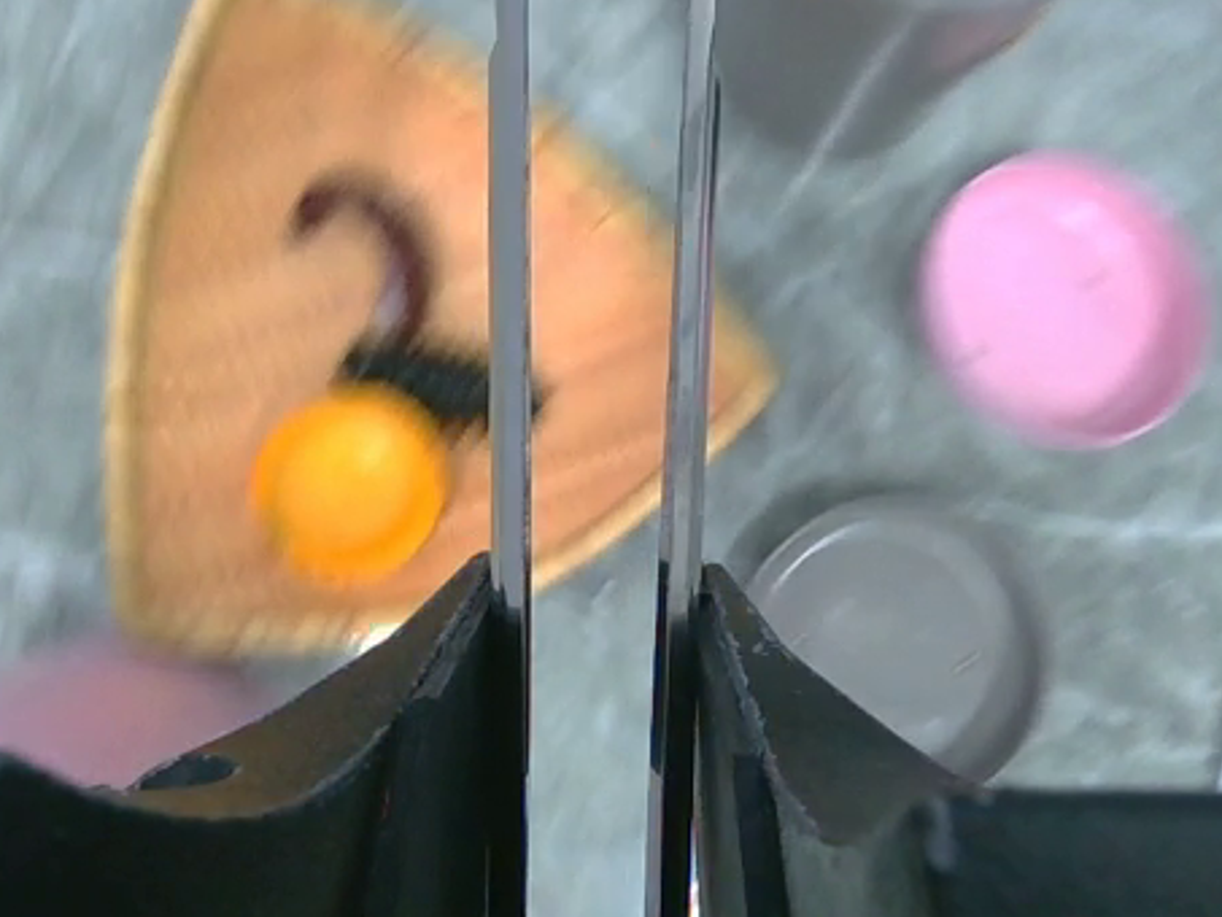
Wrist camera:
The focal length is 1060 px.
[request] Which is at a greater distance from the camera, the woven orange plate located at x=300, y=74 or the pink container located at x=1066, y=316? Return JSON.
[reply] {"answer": "pink container"}
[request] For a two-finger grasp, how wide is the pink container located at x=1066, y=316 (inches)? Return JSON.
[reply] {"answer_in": 4.3}
